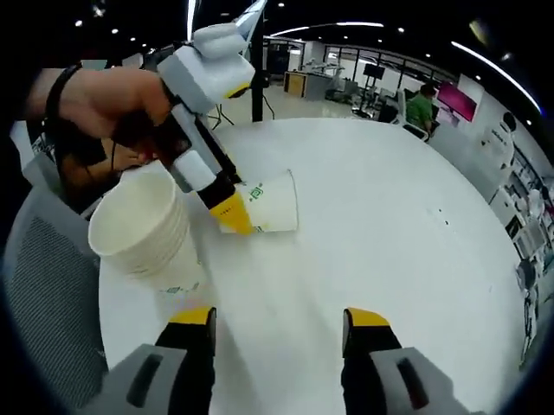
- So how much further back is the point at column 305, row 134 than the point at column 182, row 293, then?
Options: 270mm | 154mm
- 270mm
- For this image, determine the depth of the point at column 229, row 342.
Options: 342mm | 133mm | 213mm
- 133mm
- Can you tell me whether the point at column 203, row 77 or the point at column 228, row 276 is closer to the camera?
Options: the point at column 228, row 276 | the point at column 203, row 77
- the point at column 203, row 77
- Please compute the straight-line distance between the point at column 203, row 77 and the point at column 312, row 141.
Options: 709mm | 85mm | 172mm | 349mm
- 349mm
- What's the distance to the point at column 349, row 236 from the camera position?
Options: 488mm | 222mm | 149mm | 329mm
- 222mm
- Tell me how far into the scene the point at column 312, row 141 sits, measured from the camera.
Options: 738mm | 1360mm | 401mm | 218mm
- 401mm
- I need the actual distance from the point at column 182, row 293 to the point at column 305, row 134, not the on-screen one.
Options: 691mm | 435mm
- 435mm
